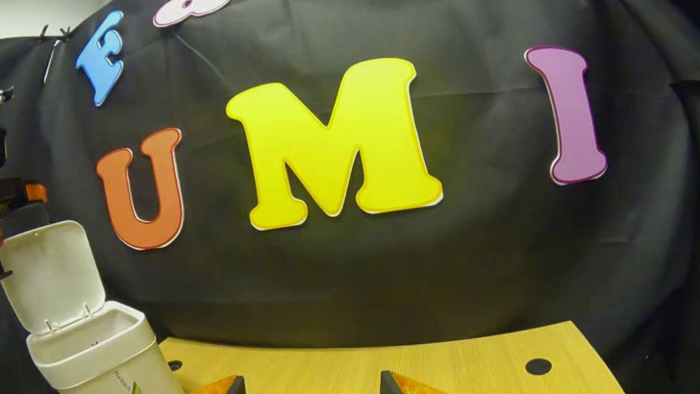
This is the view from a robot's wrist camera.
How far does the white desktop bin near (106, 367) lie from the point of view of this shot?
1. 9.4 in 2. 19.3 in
1
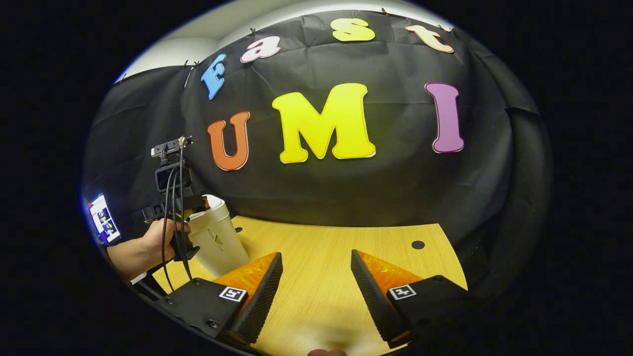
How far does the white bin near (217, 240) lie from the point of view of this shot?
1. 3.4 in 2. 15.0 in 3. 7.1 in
2
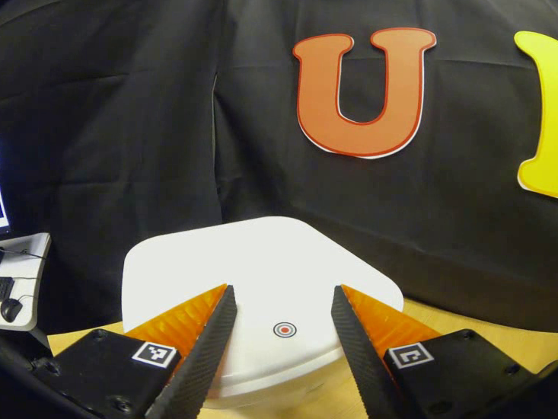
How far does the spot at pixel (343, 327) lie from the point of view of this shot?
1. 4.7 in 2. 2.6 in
1
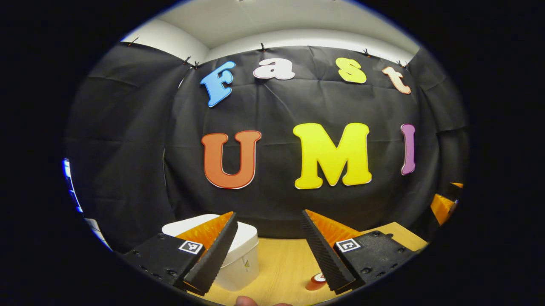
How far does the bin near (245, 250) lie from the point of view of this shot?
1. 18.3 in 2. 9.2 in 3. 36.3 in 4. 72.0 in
2
